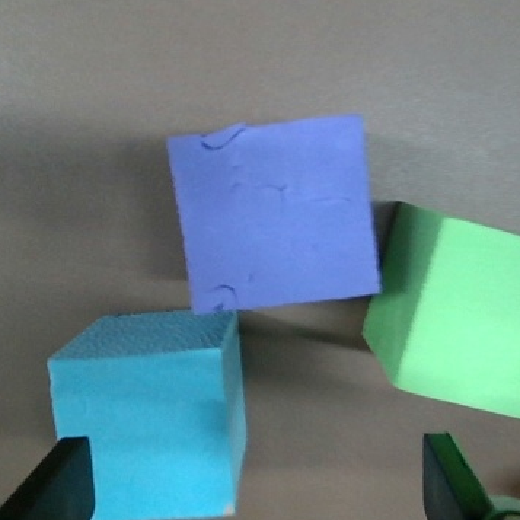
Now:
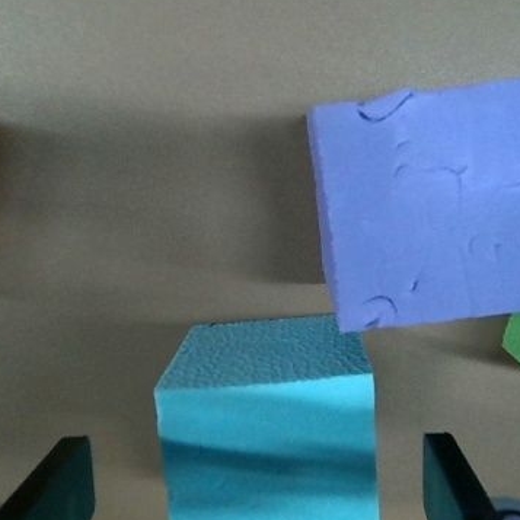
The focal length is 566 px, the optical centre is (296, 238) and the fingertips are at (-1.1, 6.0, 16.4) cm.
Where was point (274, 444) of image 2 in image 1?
[144, 404]
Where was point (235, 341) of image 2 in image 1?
[129, 327]
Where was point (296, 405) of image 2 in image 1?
[160, 373]
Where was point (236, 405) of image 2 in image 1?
[112, 373]
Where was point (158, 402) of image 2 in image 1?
[50, 370]
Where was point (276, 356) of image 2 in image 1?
[155, 336]
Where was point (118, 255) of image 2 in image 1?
[39, 256]
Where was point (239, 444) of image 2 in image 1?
[116, 405]
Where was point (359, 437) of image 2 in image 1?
[212, 398]
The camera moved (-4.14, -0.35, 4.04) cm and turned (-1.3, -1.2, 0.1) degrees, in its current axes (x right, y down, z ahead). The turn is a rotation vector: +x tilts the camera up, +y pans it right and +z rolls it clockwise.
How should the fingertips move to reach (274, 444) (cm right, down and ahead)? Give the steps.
In image 1: (144, 404)
Lens distortion: small
Without the rotation = (144, 404) rotated by (1.3, 1.2, -0.1) degrees = (158, 390)
Shift in x = 158 − 274 = -116 px
Pixels from centre = 158 − 296 = -138 px
Depth = (focal length × move right − pixels from centre × move ahead) / shift = (566 × (-4.14) − (-138) × 4.04) / (-116) = (-2343.24 − (-557.52)) / (-116) = -1785.72 / (-116) = 15.4 cm
Right of the camera = (x − centre x) × depth / focal length = (274 − 296) × 15.4 / 566 = -0.6 cm
Down from the camera = (y − centre y) × depth / focal length = (444 − 238) × 15.4 / 566 = 5.6 cm
Offset = (right, down, depth) − fingertips = (-0.6, 5.6, 15.4) − (-1.1, 6.0, 16.4) = (0.5, -0.4, -1.0) cm
Between the fingers? yes
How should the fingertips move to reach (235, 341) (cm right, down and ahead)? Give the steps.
In image 1: (129, 327)
Lens distortion: small
Without the rotation = (129, 327) rotated by (1.3, 1.2, -0.1) degrees = (142, 314)
Shift in x = 142 − 235 = -93 px
Pixels from centre = 142 − 296 = -154 px
Depth = (focal length × move right − pixels from centre × move ahead) / shift = (566 × (-4.14) − (-154) × 4.04) / (-93) = (-2343.24 − (-622.16)) / (-93) = -1721.08 / (-93) = 18.5 cm
Right of the camera = (x − centre x) × depth / focal length = (235 − 296) × 18.5 / 566 = -2.0 cm
Down from the camera = (y − centre y) × depth / focal length = (341 − 238) × 18.5 / 566 = 3.4 cm
Offset = (right, down, depth) − fingertips = (-2.0, 3.4, 18.5) − (-1.1, 6.0, 16.4) = (-0.9, -2.6, 2.1) cm
Between the fingers? no
